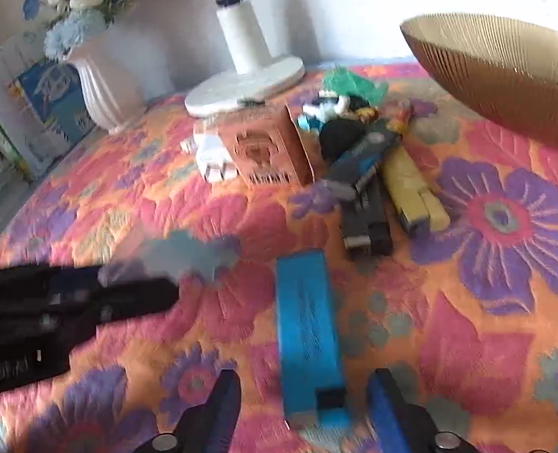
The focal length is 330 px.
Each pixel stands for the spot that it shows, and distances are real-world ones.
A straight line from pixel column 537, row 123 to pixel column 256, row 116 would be 17.2 cm long.
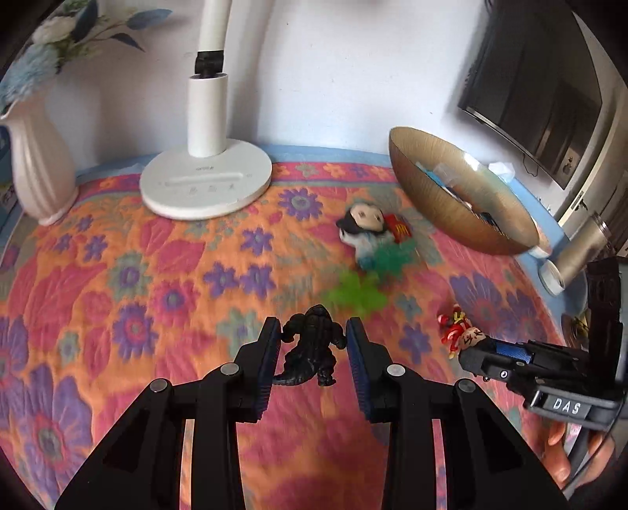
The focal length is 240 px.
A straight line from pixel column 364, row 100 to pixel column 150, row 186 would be 34.2 cm long.
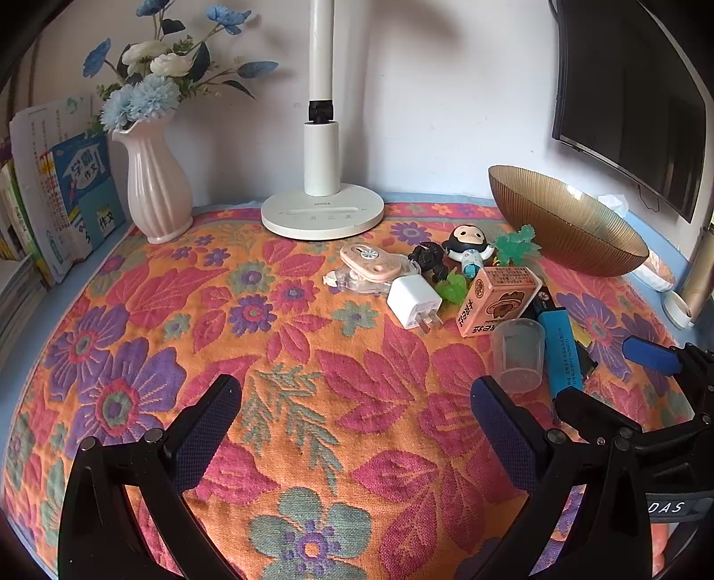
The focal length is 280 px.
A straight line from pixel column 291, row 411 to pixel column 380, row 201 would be 27.8 cm long.
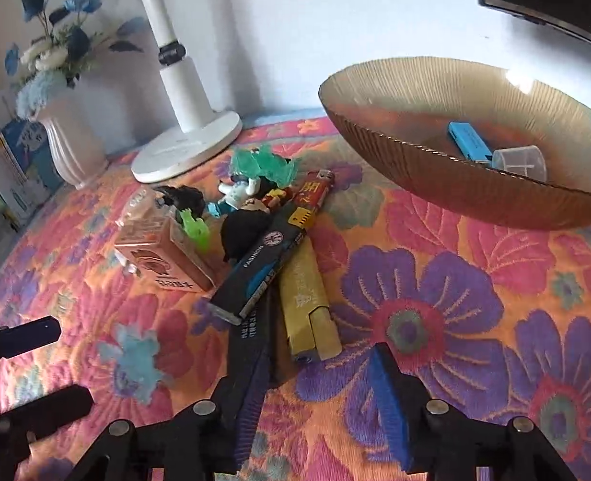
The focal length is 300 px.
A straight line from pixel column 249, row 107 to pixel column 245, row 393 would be 43.1 cm long.
